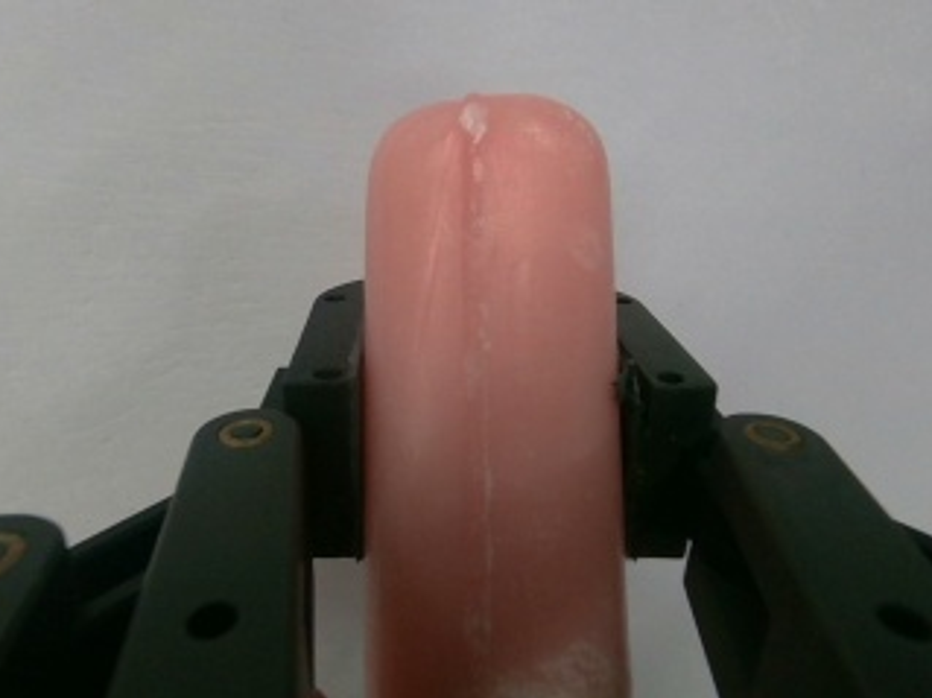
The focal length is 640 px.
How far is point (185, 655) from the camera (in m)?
0.048
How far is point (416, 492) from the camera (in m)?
0.077
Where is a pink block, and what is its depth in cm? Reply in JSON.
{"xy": [489, 322], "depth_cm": 7.7}
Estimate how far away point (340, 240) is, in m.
0.124
